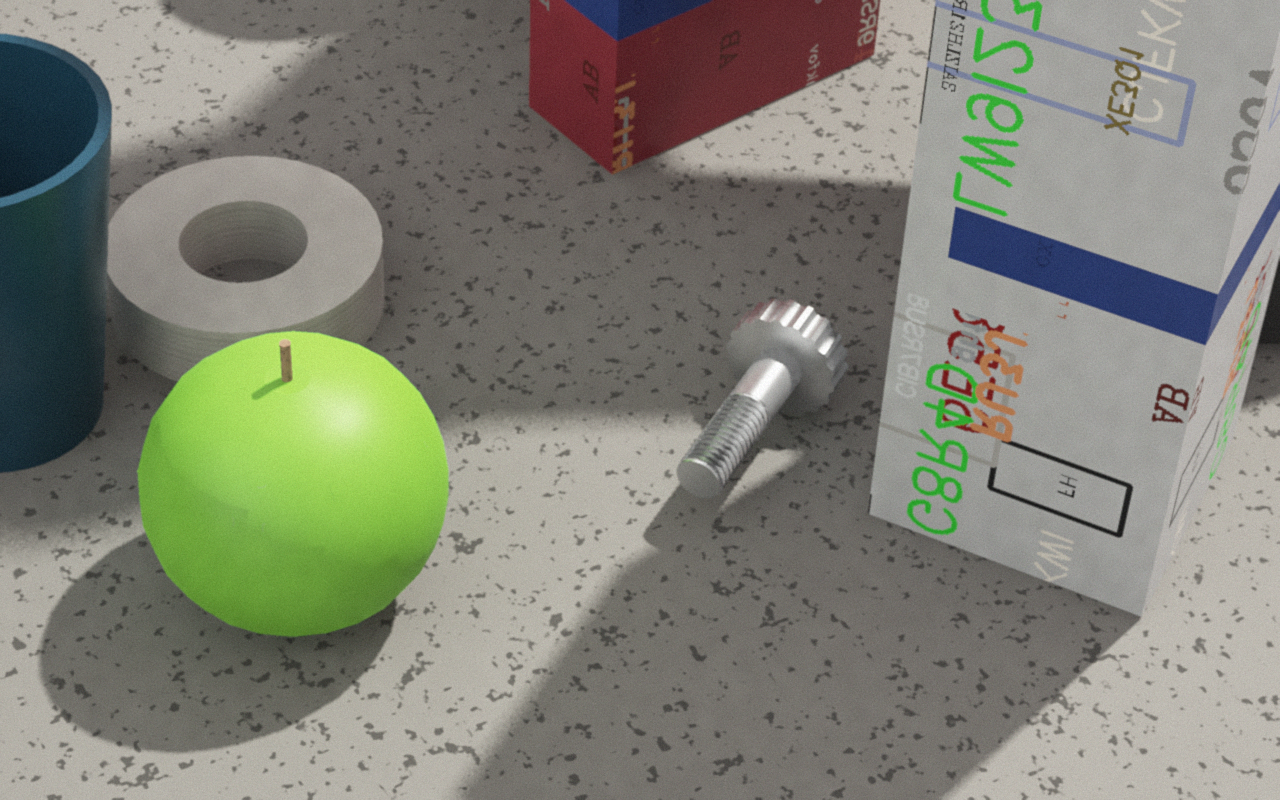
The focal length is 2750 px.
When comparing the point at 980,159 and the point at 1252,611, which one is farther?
the point at 1252,611

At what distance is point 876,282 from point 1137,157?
0.167 meters

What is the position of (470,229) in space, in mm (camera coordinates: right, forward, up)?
(-44, 721, 45)

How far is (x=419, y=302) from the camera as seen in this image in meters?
0.699

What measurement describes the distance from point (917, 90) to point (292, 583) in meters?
0.277

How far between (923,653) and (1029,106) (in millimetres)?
133

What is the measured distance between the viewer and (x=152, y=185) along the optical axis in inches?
27.53

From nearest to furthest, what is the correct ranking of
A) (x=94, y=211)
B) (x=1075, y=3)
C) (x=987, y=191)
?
(x=1075, y=3), (x=987, y=191), (x=94, y=211)

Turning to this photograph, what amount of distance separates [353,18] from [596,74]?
0.323ft

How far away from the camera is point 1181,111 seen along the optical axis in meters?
0.538

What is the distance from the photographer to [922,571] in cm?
63.6

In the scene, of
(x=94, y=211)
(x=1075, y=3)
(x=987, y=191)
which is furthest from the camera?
(x=94, y=211)

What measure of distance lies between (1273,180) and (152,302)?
26.7 cm

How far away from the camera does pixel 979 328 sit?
59.7 cm

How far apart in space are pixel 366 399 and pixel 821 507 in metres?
0.123

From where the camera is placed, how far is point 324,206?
0.696 m

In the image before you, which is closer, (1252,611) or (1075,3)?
(1075,3)

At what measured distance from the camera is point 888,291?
70.9cm

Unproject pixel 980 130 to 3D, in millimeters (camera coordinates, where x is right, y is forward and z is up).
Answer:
(70, 564, 55)

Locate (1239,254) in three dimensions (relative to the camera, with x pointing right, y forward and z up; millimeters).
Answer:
(124, 571, 30)

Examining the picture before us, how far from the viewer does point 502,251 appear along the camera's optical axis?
715mm

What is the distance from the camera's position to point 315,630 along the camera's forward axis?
0.596 m

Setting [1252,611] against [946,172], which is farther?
[1252,611]
